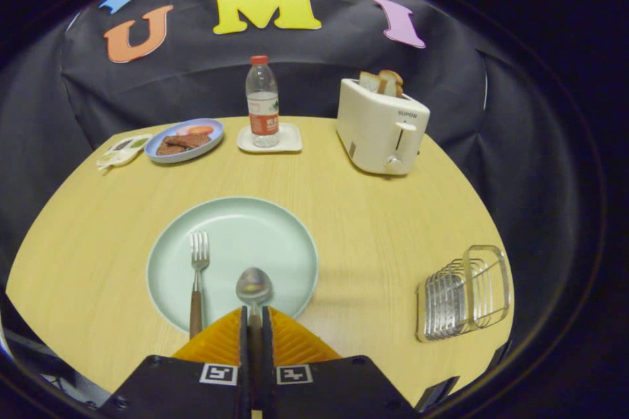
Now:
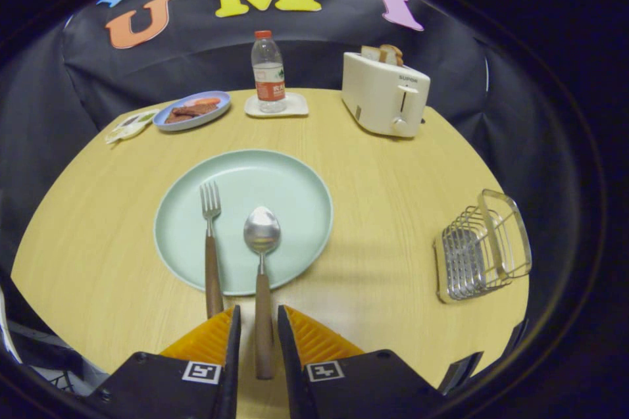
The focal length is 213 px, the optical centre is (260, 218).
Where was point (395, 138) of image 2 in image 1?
[388, 176]
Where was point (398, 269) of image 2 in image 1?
[378, 316]
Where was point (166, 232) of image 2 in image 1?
[158, 277]
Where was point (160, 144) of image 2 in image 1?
[152, 175]
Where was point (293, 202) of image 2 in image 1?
[281, 252]
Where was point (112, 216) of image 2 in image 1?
[104, 251]
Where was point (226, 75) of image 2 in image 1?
[221, 99]
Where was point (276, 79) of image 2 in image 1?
[270, 112]
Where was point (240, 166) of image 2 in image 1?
[230, 211]
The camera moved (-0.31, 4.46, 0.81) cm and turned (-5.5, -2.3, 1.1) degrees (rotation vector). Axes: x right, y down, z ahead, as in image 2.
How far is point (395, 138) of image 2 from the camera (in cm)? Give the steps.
Match in image 1: (388, 176)
Lens distortion: too large to triangulate
Depth by eye ≈ 32.6 cm
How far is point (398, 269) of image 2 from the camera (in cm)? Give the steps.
Match in image 1: (378, 316)
Lens distortion: too large to triangulate
Depth by eye ≈ 19.0 cm
